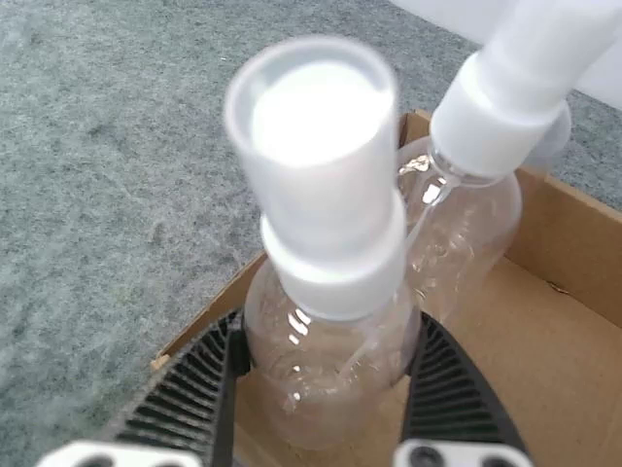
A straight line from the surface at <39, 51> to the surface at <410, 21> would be 12.1 inches long.
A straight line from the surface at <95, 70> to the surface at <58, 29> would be 2.4 inches long.
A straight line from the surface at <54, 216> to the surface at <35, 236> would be 0.6 inches long.
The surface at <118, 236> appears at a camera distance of 10.4 inches.
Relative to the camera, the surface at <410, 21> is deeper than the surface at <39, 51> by 2.0 inches.
